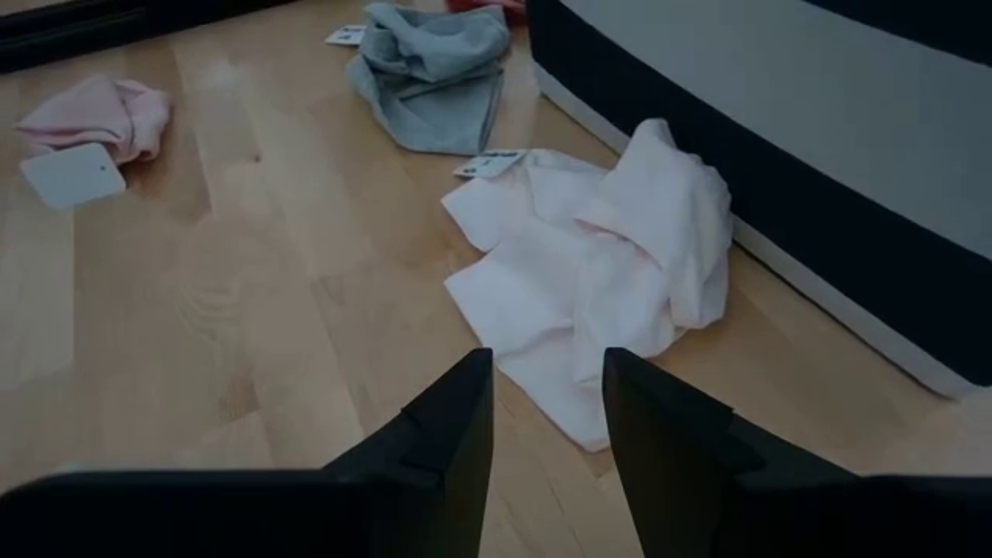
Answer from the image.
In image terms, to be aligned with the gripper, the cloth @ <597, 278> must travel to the left.
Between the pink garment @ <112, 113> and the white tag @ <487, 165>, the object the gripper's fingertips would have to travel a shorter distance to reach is the white tag.
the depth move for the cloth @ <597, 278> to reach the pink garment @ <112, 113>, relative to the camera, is farther
